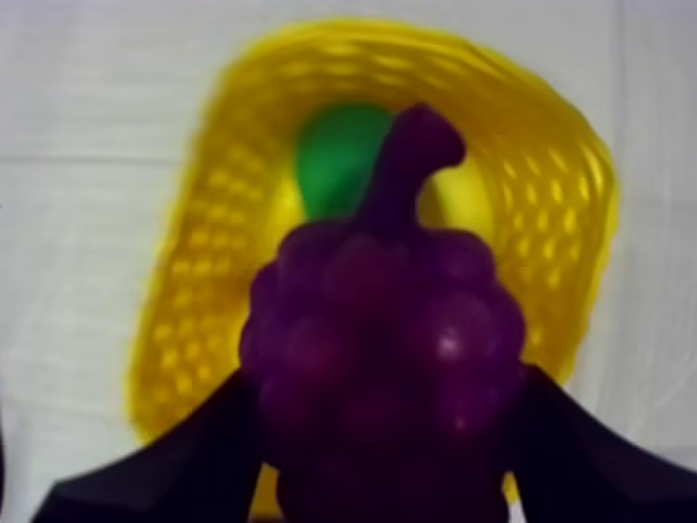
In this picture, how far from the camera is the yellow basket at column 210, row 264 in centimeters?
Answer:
About 24.0 centimeters.
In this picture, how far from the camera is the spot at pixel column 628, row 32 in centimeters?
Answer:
About 29.5 centimeters.
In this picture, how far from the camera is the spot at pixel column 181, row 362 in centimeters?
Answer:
About 23.1 centimeters.
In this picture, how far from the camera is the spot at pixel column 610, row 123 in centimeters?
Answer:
About 29.7 centimeters.
